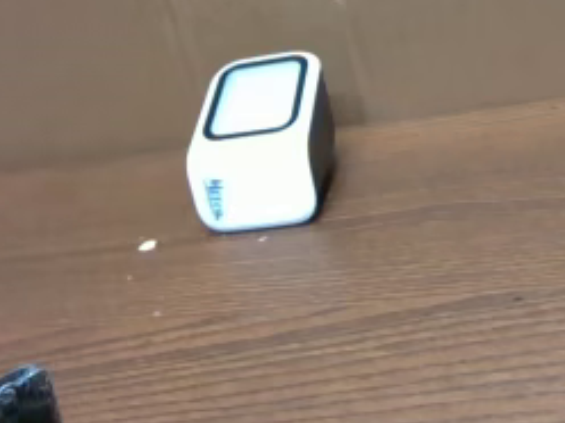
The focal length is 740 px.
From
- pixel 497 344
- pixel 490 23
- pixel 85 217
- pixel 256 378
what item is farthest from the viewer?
pixel 85 217

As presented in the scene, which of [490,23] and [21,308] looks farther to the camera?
[490,23]

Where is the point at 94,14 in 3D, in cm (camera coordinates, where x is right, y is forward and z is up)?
(-16.6, 68.9, 17.9)

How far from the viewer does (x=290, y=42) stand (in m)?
0.647

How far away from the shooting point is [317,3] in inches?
24.47

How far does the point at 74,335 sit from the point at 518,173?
31.1 centimetres

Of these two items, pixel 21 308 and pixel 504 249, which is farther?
pixel 21 308

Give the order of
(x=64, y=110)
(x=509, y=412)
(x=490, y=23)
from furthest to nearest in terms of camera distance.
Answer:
(x=64, y=110) → (x=490, y=23) → (x=509, y=412)

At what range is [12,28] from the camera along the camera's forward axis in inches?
28.39

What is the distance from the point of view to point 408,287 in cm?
43.5

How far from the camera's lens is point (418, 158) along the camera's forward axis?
57.6cm

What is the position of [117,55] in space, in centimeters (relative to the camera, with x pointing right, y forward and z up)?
(-14.8, 70.3, 14.5)

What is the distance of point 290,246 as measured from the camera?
1.684ft

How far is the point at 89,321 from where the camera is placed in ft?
1.659

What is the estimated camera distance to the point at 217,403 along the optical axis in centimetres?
40.0

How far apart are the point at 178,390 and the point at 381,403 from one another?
11.6 cm

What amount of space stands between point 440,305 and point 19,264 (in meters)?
0.342

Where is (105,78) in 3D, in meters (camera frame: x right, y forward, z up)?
(-0.161, 0.720, 0.126)

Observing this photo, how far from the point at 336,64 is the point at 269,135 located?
0.152 meters

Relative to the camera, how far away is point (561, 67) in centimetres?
58.6

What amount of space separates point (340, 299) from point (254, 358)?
0.062m

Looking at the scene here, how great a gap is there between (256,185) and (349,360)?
0.170 meters
